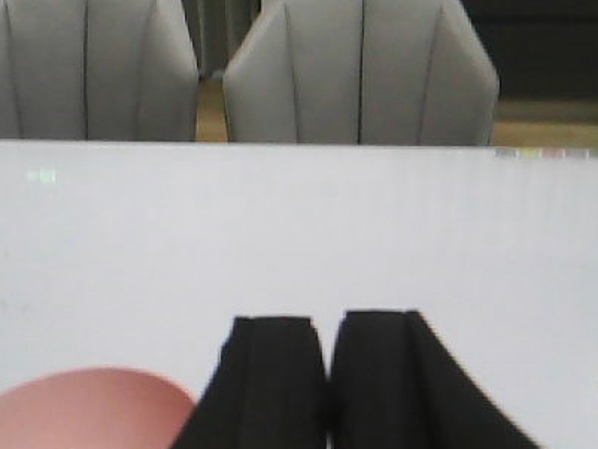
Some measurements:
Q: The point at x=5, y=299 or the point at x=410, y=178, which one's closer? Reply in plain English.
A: The nearer one is the point at x=5, y=299.
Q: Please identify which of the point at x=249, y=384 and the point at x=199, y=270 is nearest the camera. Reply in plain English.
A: Looks like the point at x=249, y=384.
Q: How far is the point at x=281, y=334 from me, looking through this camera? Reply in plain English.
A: About 4.4 inches from the camera.
